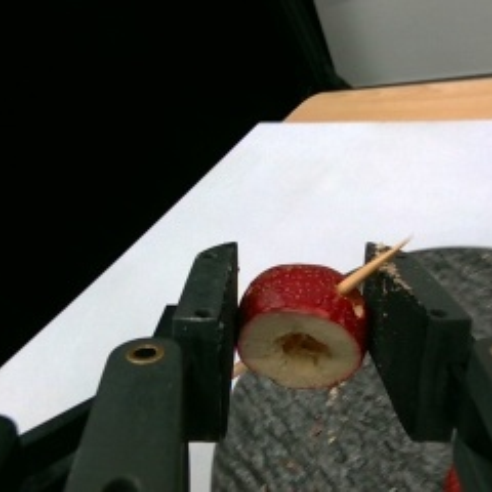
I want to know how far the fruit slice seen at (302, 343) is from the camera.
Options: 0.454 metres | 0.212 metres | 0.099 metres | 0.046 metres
0.099 metres

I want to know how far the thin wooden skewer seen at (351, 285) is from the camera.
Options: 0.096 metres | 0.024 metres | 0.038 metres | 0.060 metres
0.096 metres

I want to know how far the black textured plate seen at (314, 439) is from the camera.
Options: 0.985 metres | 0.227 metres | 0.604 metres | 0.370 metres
0.227 metres

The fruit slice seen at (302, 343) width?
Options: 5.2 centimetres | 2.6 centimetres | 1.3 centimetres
2.6 centimetres

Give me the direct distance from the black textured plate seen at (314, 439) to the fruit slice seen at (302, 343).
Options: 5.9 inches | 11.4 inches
5.9 inches

